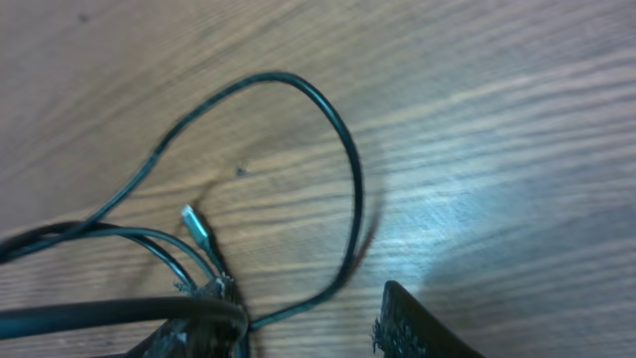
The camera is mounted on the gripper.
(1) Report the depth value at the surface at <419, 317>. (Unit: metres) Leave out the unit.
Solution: 0.07
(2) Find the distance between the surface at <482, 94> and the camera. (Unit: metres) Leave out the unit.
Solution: 0.16
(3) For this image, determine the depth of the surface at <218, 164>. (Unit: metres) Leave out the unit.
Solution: 0.21
